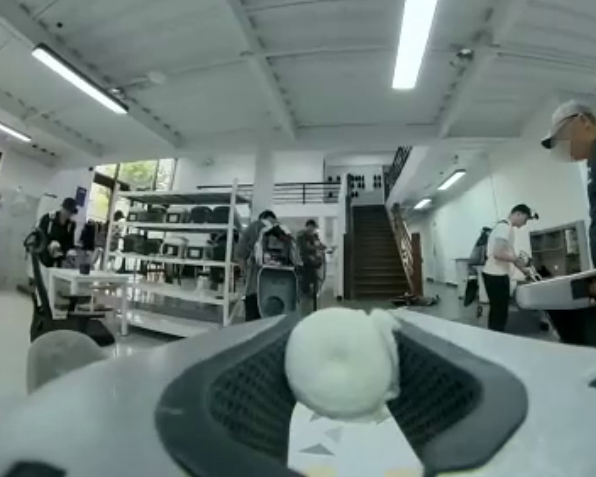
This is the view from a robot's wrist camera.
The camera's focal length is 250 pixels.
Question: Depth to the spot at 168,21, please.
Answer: 1.6m

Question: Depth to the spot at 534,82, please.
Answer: 1.8m

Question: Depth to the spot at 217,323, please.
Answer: 3.4m

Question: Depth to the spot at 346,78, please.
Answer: 2.3m

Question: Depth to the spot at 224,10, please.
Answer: 1.4m

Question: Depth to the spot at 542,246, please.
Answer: 2.5m

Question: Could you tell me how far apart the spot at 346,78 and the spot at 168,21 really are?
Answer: 1.8m

